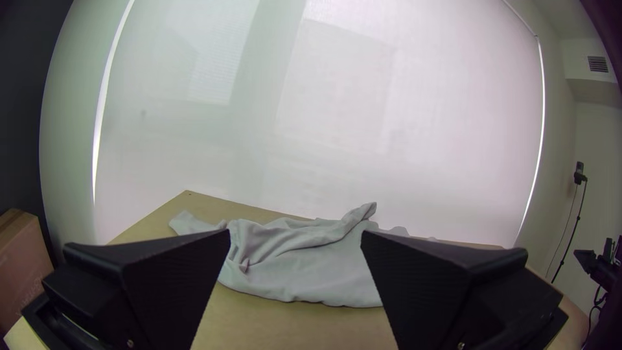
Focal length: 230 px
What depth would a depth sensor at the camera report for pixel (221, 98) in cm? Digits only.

52.7

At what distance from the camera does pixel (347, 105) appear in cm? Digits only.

54.7

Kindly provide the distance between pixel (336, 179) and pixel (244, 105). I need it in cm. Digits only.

30.2

